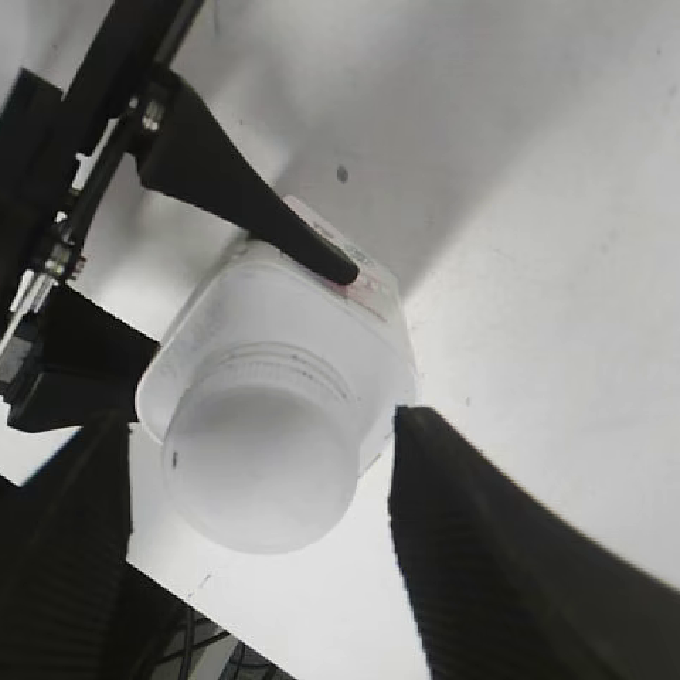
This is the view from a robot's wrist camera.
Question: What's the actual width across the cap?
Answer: 3.7 cm.

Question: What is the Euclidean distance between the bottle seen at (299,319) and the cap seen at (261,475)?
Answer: 3.6 cm.

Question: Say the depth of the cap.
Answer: 13.2 cm.

